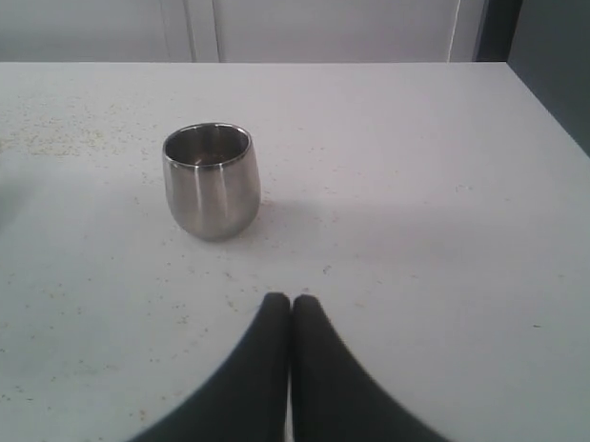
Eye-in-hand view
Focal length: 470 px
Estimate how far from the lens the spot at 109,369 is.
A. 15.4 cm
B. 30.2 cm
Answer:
B
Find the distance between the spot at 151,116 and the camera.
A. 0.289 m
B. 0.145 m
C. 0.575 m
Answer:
C
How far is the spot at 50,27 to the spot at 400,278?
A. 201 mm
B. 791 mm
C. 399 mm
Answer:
B
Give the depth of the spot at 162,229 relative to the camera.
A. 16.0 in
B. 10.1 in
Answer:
A
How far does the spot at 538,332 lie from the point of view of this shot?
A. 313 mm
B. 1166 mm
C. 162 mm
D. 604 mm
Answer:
A
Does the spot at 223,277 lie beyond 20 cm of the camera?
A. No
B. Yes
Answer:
B
